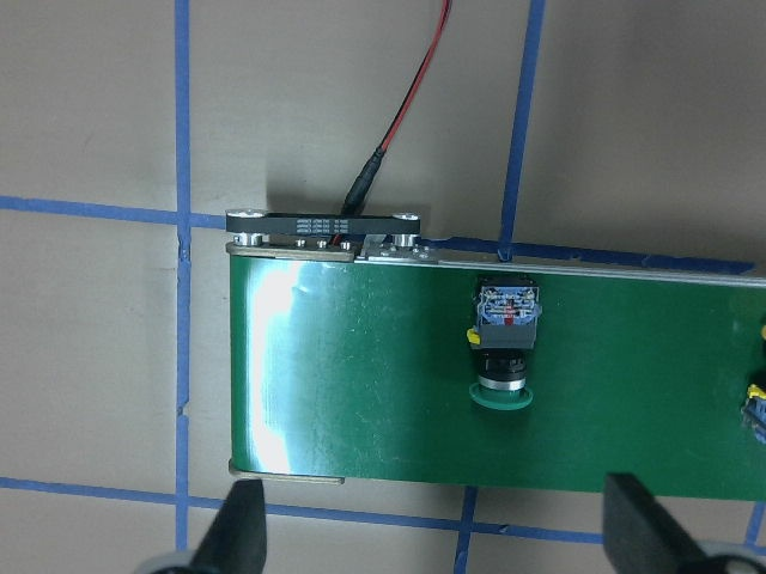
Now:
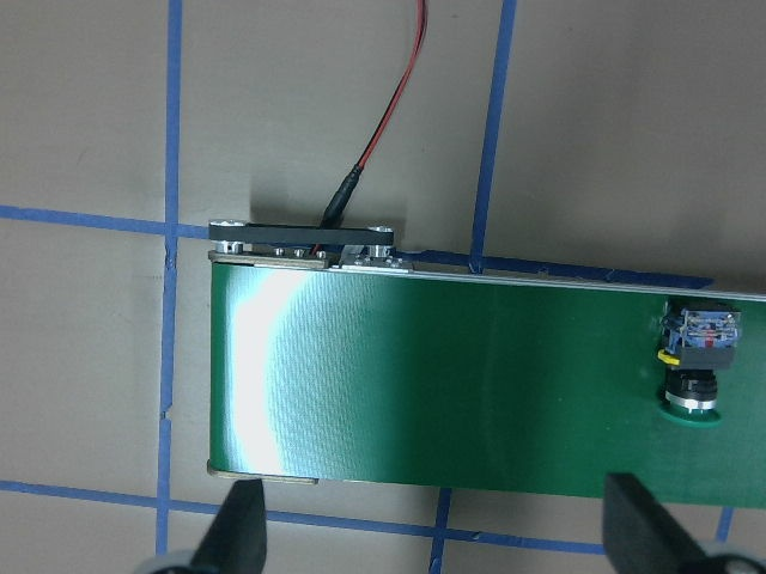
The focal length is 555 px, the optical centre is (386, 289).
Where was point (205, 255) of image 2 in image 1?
[221, 246]
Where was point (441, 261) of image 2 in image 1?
[467, 248]
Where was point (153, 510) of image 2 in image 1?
[172, 506]
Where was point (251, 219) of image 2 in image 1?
[268, 207]
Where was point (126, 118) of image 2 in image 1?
[133, 102]
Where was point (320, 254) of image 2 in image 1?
[344, 245]
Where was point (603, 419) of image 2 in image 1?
[642, 413]
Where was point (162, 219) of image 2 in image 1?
[173, 208]
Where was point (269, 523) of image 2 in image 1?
[295, 519]
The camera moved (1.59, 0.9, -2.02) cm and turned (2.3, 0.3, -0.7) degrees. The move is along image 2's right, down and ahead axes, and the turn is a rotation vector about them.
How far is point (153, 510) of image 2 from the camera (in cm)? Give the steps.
In image 1: (172, 506)
Lens distortion: small
With the camera's turn undone = (172, 506) rotated by (-2.3, -0.3, 0.7) degrees = (162, 530)
Parallax in y = 530 - 510 = 20 px
Pixels from centre = 530 - 289 = 241 px
Depth = (focal length * move down - pixels from centre * move ahead) / parallax = (555 * 0.9 - 241 * (-2.02)) / 20 = (499.5 - (-486.82)) / 20 = 986.32 / 20 = 49.3 cm
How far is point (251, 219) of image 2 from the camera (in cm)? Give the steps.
In image 1: (268, 207)
Lens distortion: small
With the camera's turn undone = (268, 207) rotated by (-2.3, -0.3, 0.7) degrees = (266, 228)
Parallax in x = 266 - 251 = 15 px
Pixels from centre = 266 - 386 = -120 px
Depth = (focal length * move right - pixels from centre * move ahead) / parallax = (555 * 1.59 - (-120) * (-2.02)) / 15 = (882.45 - 242.4) / 15 = 640.05 / 15 = 42.7 cm
